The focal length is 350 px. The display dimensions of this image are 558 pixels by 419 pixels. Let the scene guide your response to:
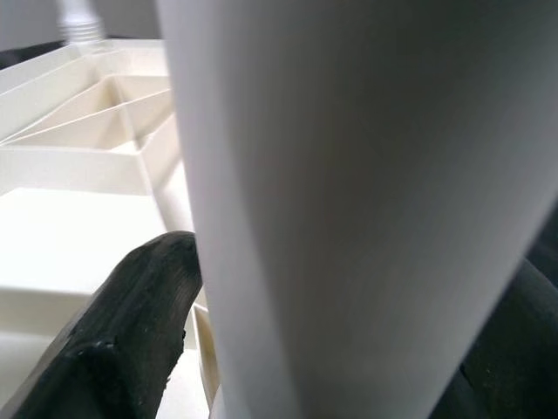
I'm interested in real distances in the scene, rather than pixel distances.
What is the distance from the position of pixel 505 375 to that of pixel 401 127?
0.175 ft

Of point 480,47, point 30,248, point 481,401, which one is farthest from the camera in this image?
point 30,248

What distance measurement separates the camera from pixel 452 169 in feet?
0.127

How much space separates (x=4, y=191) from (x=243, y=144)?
1.074 ft

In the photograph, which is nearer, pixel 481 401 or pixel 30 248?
pixel 481 401

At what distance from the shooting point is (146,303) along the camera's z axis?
65 mm

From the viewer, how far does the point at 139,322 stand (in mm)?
62

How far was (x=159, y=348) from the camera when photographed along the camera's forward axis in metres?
0.063

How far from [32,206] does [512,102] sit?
0.321 metres

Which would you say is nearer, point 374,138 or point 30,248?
point 374,138

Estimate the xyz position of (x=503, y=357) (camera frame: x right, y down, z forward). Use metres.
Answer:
(0.040, 0.028, 0.064)

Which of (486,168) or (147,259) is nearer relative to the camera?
(486,168)

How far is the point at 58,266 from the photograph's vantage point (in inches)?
8.78

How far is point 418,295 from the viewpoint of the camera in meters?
0.048

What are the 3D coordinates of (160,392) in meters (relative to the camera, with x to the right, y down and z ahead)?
(-0.022, 0.034, 0.063)

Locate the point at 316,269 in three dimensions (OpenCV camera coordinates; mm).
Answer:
(5, 8, 46)

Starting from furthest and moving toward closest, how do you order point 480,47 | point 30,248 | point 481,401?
1. point 30,248
2. point 481,401
3. point 480,47

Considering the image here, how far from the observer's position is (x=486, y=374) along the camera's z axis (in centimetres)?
6.6

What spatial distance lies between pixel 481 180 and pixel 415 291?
1.7 cm

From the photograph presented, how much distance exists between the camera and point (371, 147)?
38 mm

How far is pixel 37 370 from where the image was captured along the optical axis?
0.055 metres
